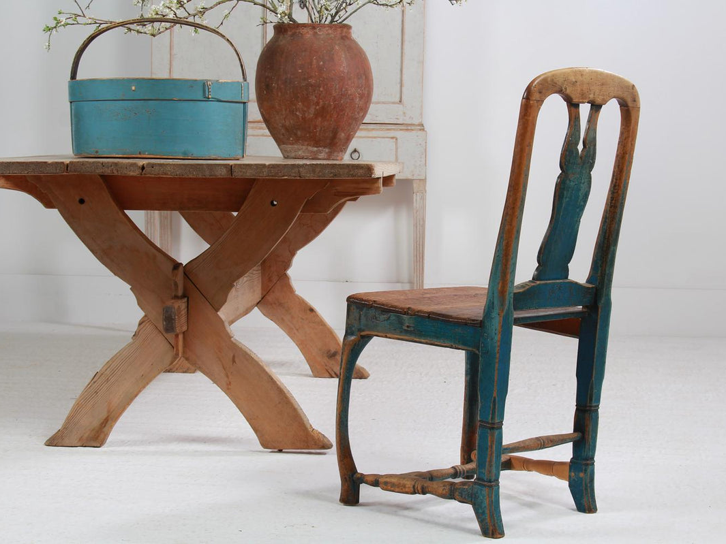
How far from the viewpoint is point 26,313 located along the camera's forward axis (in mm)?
7632

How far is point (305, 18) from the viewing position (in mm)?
6882

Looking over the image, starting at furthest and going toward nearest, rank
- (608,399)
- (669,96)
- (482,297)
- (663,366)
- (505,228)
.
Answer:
(669,96), (663,366), (608,399), (482,297), (505,228)

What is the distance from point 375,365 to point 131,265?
1960mm

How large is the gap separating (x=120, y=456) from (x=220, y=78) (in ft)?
10.2

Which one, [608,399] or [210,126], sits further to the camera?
[608,399]

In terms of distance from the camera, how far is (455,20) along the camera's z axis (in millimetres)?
7261

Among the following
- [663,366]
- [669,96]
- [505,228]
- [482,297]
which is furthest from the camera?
[669,96]

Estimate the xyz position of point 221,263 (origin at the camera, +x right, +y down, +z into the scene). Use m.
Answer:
(-0.33, -0.02, 4.12)

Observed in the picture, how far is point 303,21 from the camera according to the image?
6.84 metres

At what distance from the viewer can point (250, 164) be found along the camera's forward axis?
12.2ft

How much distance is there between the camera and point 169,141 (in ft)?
13.2

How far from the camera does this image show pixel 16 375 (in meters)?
5.55

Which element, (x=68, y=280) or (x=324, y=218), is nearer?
(x=324, y=218)

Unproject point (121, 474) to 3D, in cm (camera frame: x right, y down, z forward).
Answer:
(-53, 44, 381)

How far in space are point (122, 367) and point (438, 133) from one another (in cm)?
343

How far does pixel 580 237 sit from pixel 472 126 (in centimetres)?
66

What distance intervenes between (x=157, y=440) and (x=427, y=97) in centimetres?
335

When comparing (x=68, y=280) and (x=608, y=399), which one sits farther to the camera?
(x=68, y=280)

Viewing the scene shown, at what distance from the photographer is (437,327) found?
3.11m

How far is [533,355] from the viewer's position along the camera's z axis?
20.8 ft

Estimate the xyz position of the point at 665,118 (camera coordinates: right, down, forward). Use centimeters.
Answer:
(126, -64, 726)

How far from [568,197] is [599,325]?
386mm
